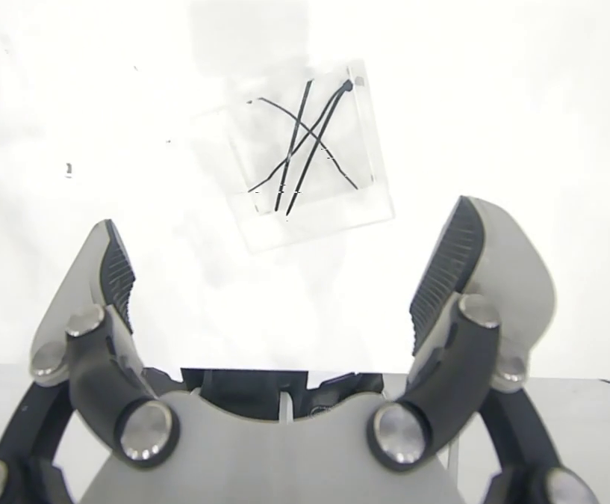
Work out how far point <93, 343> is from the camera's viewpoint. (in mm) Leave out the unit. 78
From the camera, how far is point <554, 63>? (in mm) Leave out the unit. 190
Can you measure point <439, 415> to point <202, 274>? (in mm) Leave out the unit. 235
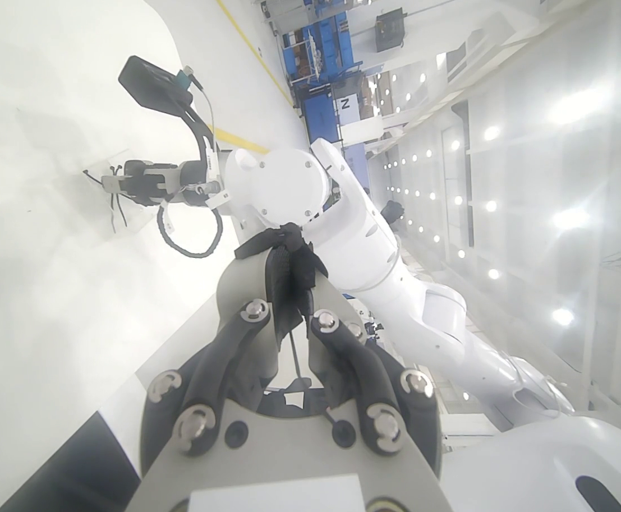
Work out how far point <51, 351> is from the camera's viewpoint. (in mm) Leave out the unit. 248
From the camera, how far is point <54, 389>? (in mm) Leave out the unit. 245
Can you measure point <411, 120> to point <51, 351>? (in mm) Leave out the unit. 7425
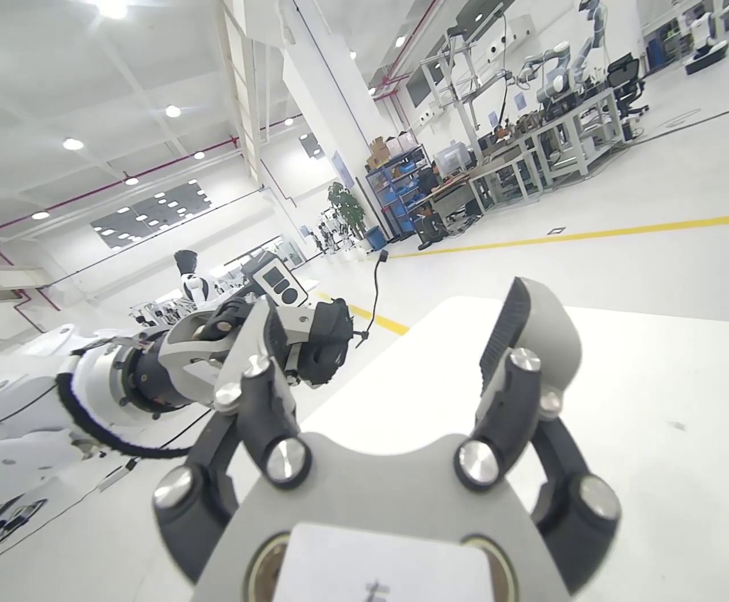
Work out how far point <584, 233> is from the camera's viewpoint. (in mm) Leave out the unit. 2117
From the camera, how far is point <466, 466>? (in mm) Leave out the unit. 55
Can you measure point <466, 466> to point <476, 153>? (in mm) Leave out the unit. 4904
